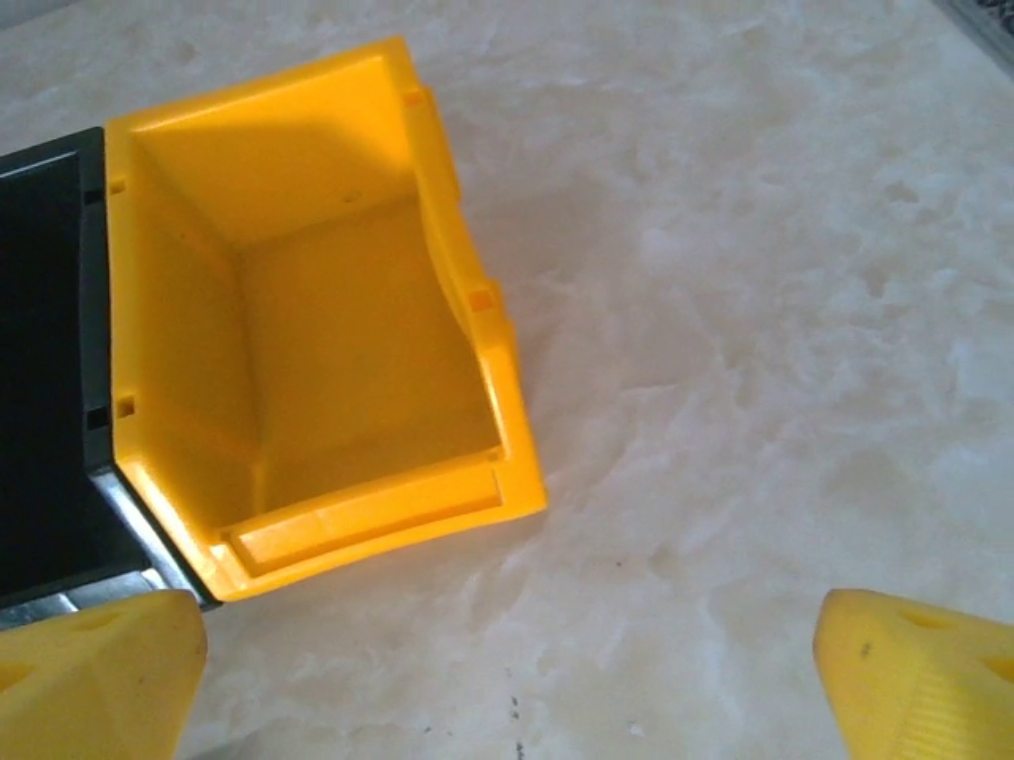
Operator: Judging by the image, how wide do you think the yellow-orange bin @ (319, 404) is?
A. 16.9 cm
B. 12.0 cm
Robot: B
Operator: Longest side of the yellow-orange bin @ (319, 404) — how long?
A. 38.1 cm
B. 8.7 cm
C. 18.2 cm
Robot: C
